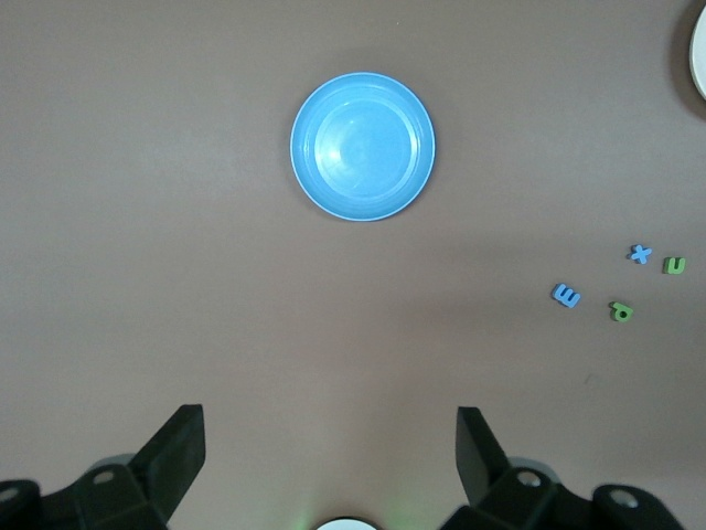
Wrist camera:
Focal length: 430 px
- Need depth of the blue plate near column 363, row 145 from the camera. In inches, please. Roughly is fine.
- 24 inches
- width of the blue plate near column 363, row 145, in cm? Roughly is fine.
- 20 centimeters
